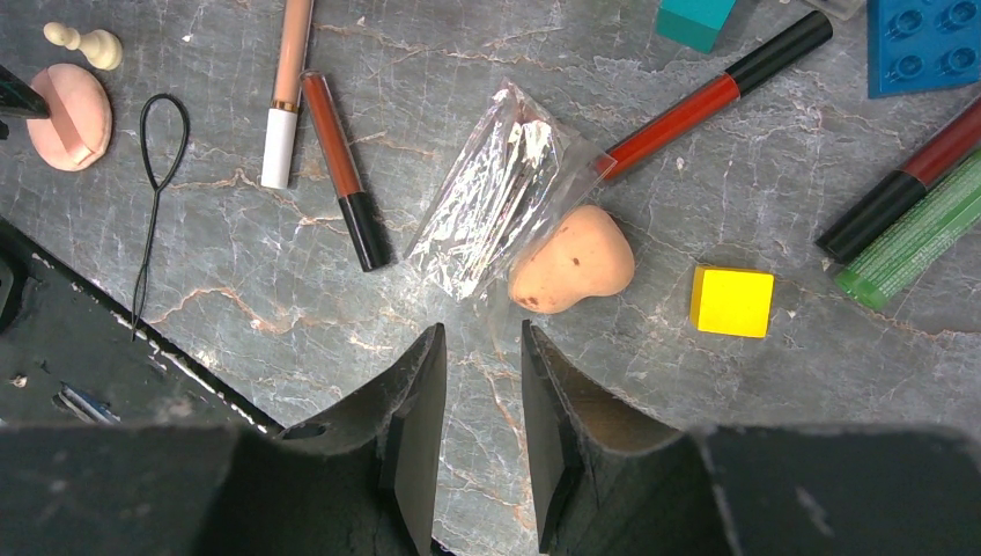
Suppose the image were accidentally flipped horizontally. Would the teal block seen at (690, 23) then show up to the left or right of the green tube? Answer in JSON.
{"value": "right"}
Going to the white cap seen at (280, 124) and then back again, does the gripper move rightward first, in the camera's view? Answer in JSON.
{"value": "no"}
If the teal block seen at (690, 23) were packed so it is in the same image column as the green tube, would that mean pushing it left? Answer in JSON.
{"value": "no"}
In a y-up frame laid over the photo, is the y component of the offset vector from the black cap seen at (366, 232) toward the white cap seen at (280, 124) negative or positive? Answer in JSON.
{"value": "positive"}
